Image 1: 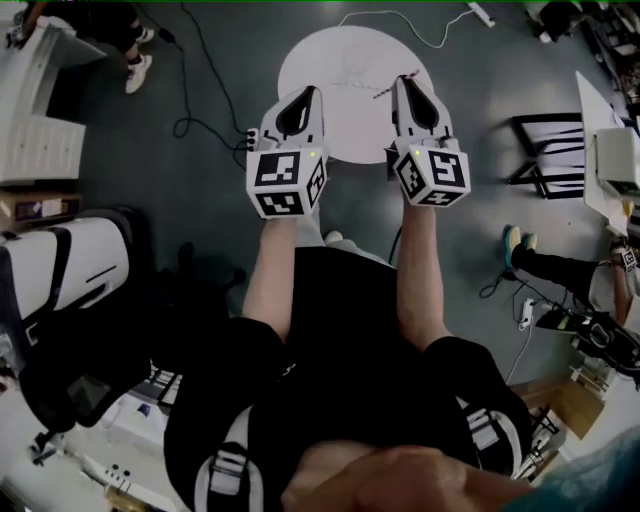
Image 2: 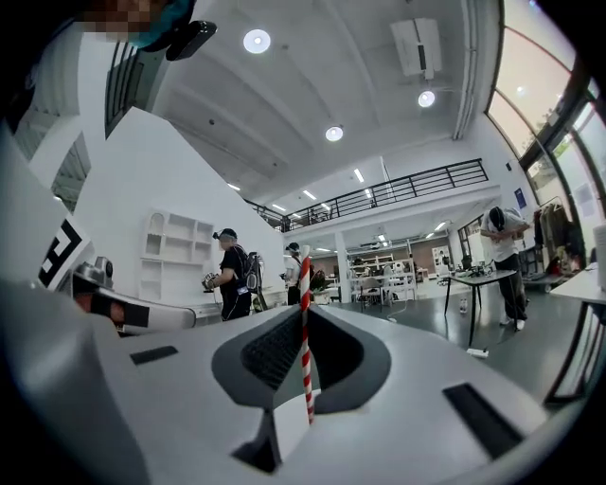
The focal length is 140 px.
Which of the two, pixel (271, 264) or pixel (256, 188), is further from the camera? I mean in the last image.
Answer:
pixel (256, 188)
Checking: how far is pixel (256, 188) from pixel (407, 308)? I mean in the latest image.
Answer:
8.70 m
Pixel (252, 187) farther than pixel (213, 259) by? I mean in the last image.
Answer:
5.83 m
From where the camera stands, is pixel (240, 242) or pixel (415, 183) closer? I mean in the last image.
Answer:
pixel (240, 242)
